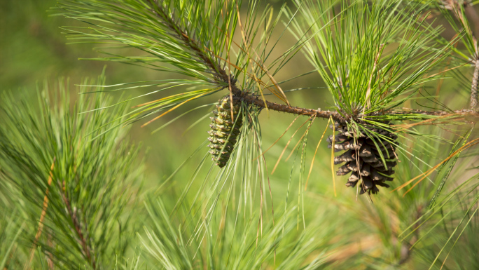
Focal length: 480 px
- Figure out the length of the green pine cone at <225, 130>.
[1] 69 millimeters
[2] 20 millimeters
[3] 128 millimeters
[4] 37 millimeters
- [1] 69 millimeters
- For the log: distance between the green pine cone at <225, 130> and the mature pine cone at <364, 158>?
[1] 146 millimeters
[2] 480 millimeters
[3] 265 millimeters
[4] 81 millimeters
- [1] 146 millimeters
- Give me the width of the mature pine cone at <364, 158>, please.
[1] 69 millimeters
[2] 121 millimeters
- [1] 69 millimeters
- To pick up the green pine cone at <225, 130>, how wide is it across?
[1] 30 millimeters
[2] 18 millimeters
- [1] 30 millimeters
